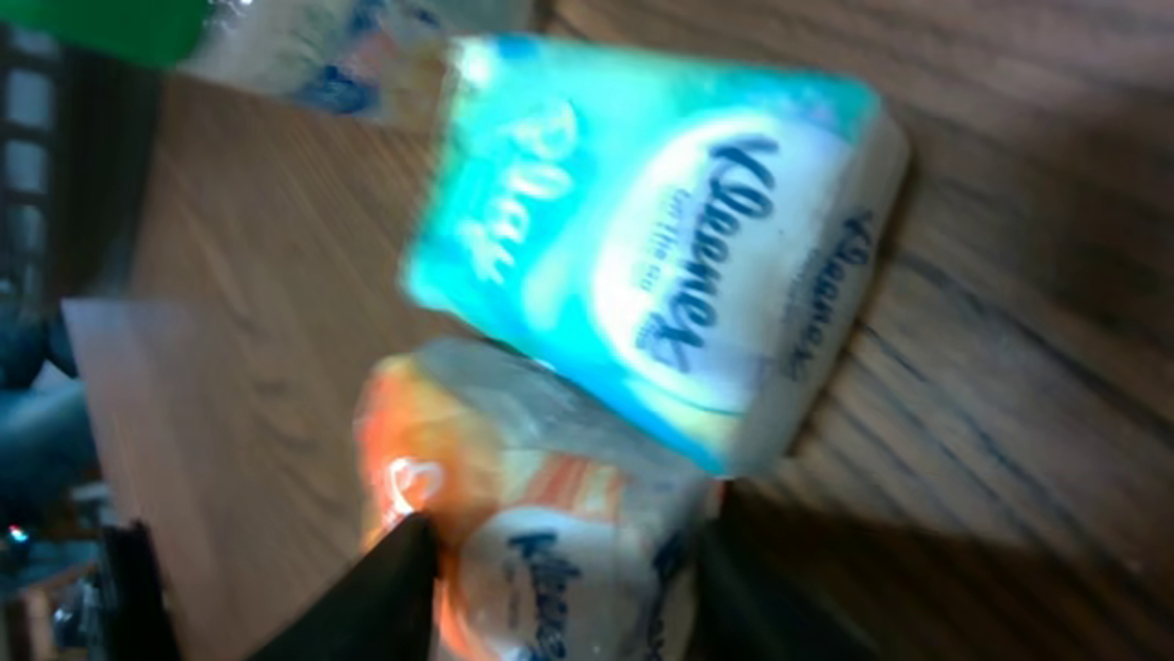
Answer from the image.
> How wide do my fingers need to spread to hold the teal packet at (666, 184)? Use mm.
about 48 mm
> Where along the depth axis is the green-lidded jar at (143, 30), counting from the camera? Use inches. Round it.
about 4 in
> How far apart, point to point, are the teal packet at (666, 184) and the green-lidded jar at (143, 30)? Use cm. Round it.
about 9 cm
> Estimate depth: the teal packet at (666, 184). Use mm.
about 74 mm
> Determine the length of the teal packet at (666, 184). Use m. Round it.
about 0.07 m
